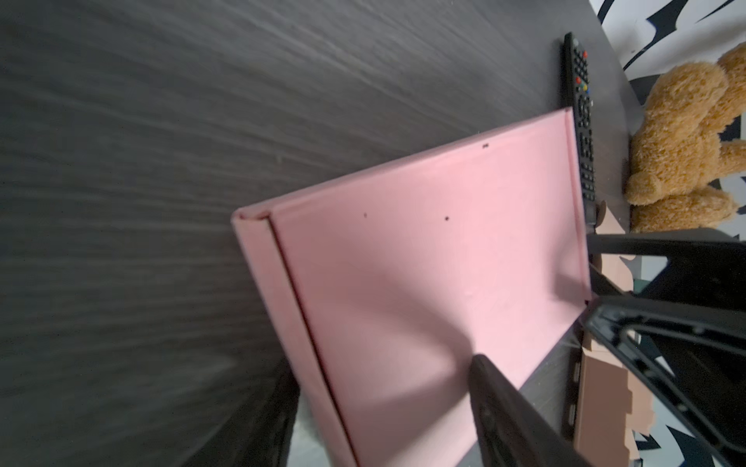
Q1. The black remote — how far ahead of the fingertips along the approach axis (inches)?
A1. About 9.2 in

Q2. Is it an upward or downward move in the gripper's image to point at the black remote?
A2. Up

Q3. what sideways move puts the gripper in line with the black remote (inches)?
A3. Right: 7.6 in

